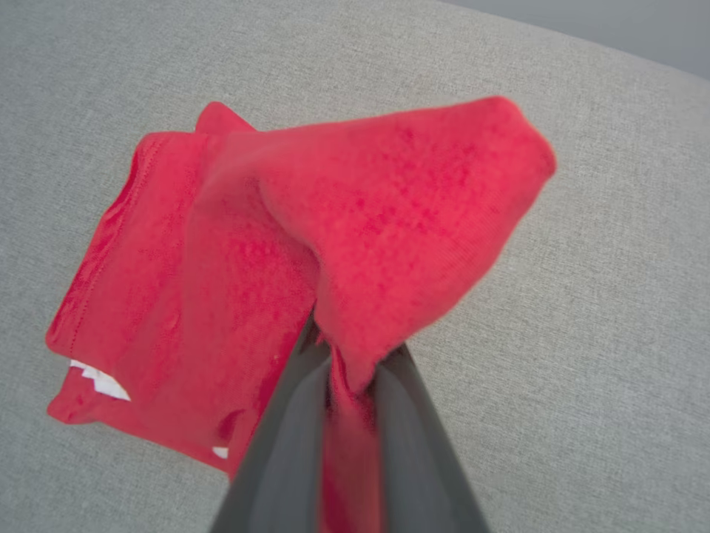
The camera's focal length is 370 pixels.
**Which one is closer up, the spot at pixel (x=700, y=150) or the spot at pixel (x=450, y=390)?
[A] the spot at pixel (x=450, y=390) [B] the spot at pixel (x=700, y=150)**
[A] the spot at pixel (x=450, y=390)

**How much distance separates the camera from the spot at pixel (x=126, y=352)?
[A] 17.3 cm [B] 10.8 cm [C] 6.8 cm**
[A] 17.3 cm

**Tell me the distance from the camera to the spot at pixel (x=553, y=479).
[A] 10.9 cm [B] 34.7 cm [C] 19.4 cm [D] 6.1 cm**
[C] 19.4 cm

**If I'm looking through this camera, how far away is the spot at pixel (x=326, y=39)?
[A] 97.8 cm [B] 51.7 cm [C] 27.3 cm**
[C] 27.3 cm

**Report the depth value at the spot at pixel (x=149, y=108).
[A] 24.2 cm [B] 97.5 cm [C] 48.6 cm**
[A] 24.2 cm

**Estimate the distance that separates the spot at pixel (x=700, y=150) and the spot at pixel (x=126, y=352).
[A] 39.4 cm [B] 24.0 cm [C] 8.9 cm [D] 14.6 cm**
[A] 39.4 cm

